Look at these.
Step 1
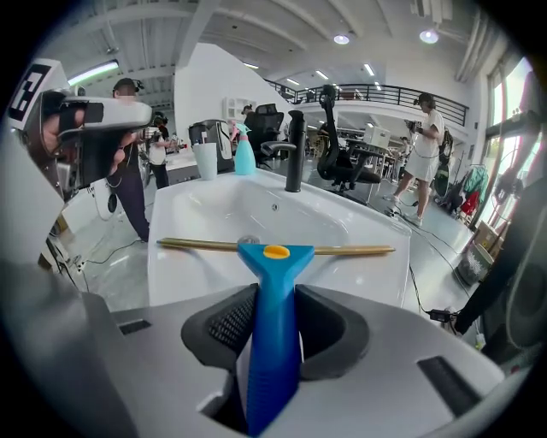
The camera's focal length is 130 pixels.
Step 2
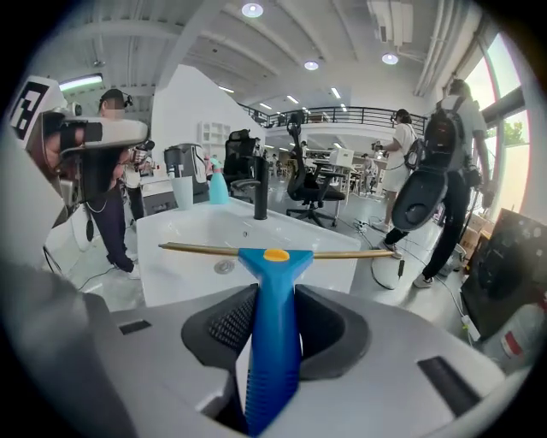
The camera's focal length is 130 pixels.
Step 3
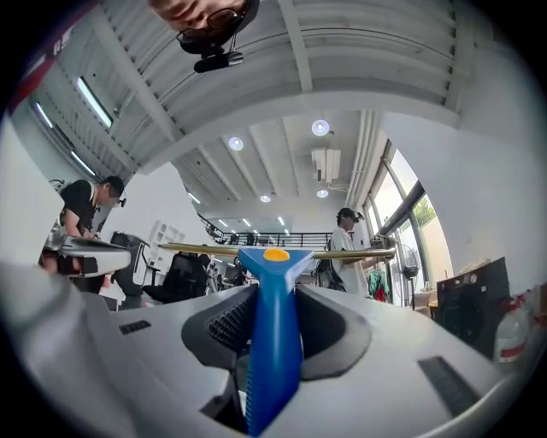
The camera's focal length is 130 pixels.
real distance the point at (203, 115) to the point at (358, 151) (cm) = 479.9
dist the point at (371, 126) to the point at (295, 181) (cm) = 470.2
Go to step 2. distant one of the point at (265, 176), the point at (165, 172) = point at (165, 172)
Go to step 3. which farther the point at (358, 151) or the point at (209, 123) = point at (358, 151)
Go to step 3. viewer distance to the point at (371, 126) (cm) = 308.1
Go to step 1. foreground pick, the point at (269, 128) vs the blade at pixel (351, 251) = blade at pixel (351, 251)
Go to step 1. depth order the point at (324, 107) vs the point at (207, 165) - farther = point at (324, 107)
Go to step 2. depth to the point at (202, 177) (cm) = 260.6
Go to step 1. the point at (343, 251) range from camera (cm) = 15.0
